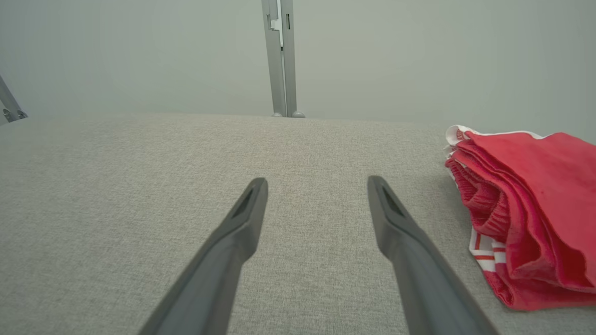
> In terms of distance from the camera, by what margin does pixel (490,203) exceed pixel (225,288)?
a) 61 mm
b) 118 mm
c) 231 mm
b
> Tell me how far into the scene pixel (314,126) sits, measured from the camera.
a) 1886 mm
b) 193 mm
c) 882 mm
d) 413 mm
d
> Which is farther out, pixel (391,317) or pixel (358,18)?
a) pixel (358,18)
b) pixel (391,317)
a
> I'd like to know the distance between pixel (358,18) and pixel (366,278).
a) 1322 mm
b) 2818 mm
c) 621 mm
c
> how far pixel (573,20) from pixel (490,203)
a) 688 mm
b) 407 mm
a
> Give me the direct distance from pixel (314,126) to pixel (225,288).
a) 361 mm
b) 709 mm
a
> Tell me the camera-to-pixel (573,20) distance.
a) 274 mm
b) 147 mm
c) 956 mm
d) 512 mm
d
